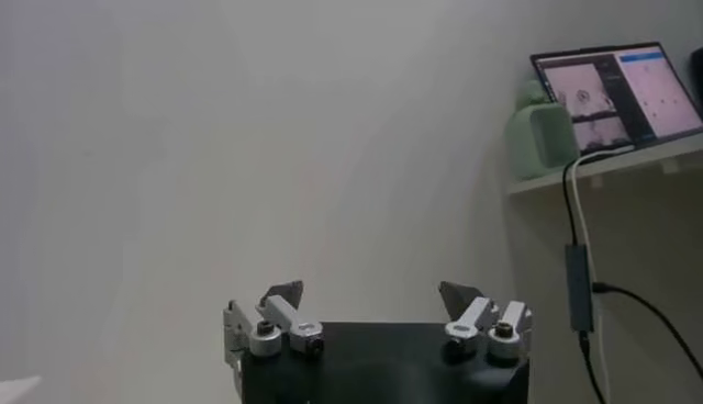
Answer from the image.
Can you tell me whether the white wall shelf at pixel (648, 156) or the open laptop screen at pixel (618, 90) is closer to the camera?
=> The white wall shelf.
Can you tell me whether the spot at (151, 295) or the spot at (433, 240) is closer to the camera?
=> The spot at (151, 295).
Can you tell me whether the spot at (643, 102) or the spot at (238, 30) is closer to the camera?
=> The spot at (238, 30).
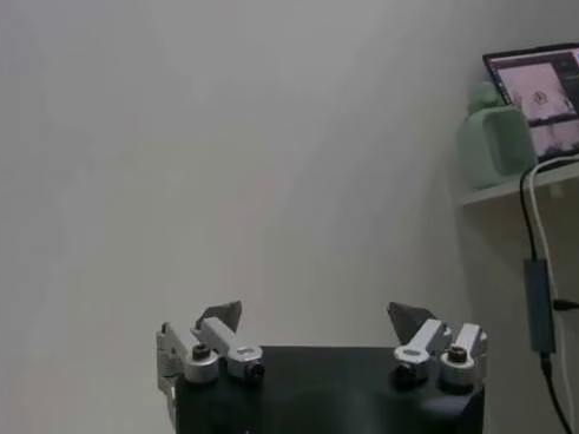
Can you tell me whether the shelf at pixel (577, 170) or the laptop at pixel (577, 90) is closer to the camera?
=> The shelf.
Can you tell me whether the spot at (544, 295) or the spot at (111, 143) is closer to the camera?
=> The spot at (544, 295).
